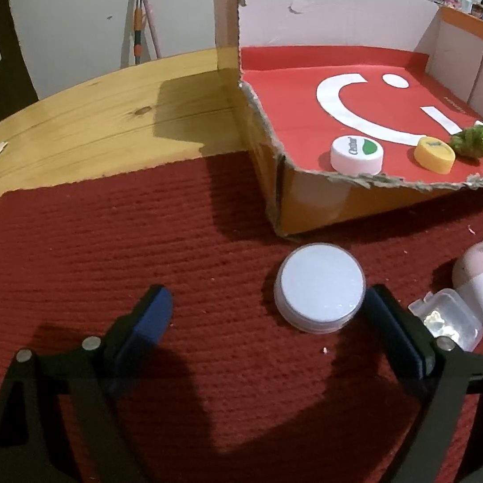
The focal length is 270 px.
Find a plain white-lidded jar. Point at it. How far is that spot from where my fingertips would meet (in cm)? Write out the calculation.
Where the fingertips would meet: at (268, 285), depth ≈ 13.1 cm
Plain white-lidded jar: at (320, 283), depth ≈ 10.9 cm
Ahead = object depth − fingertip depth = 10.9 − 13.1 = -2.2 cm
Right of the fingertips ≈ 2.2 cm
Down from the fingertips ≈ -0.6 cm
Straight-line distance = √(ahead² + right² + down²) = √((-2.2)² + 2.2² + (-0.6)²) = 3.2 cm
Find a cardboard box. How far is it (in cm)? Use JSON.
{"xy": [296, 41], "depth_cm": 24.2}
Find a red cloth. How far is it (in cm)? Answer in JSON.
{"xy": [239, 395], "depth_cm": 9.1}
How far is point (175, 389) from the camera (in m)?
0.091
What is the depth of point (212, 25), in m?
0.989
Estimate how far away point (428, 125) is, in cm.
20.8
